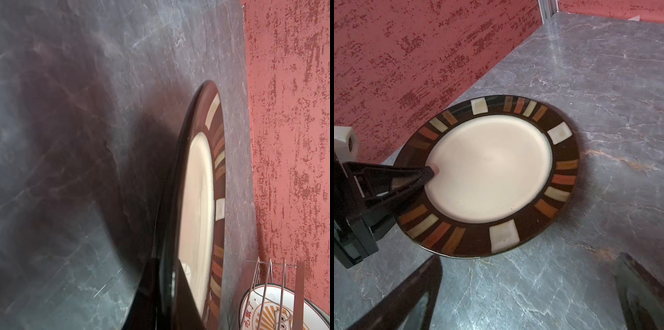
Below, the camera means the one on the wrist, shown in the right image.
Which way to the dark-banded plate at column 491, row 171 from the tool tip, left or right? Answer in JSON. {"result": "left"}
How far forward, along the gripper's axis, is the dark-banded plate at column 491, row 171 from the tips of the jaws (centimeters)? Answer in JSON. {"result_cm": 14.3}
